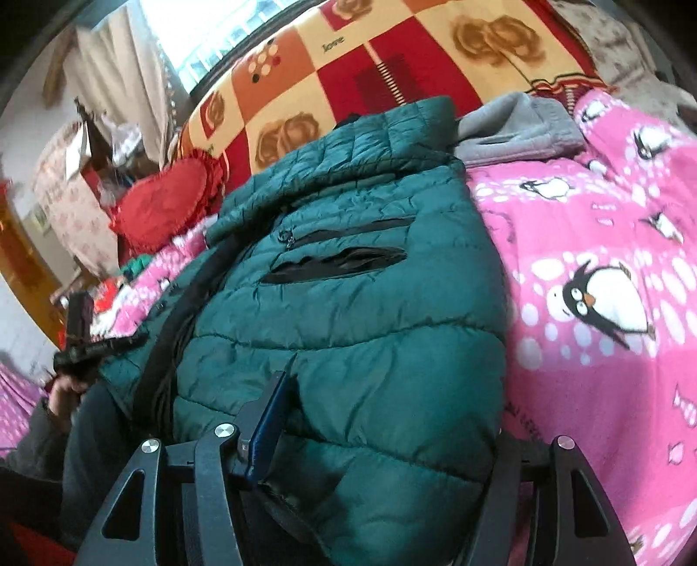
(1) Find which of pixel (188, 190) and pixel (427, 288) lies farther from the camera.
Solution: pixel (188, 190)
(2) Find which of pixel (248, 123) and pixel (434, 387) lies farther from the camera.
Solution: pixel (248, 123)
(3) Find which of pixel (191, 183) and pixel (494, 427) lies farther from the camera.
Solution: pixel (191, 183)
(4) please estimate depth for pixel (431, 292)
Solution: 112 millimeters
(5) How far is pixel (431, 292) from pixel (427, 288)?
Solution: 4 millimeters
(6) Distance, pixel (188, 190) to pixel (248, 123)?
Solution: 289 millimeters
